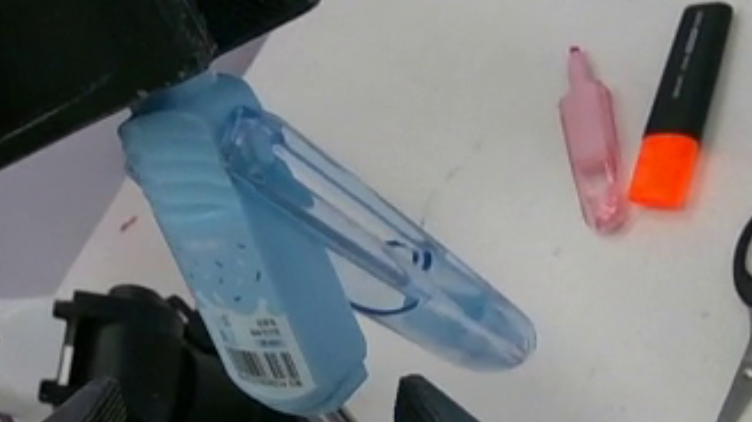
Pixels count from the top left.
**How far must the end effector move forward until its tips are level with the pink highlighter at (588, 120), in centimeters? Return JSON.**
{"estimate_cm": 27.2}

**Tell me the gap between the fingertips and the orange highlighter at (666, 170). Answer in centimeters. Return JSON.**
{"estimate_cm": 33.5}

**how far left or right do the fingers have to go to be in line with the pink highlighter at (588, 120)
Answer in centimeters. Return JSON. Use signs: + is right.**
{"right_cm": 16.5}

